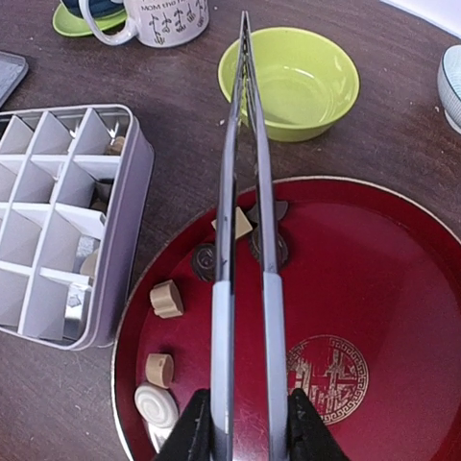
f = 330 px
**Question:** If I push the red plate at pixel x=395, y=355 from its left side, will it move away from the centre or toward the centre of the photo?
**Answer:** away from the centre

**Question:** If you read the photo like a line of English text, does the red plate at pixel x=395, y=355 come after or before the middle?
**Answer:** after

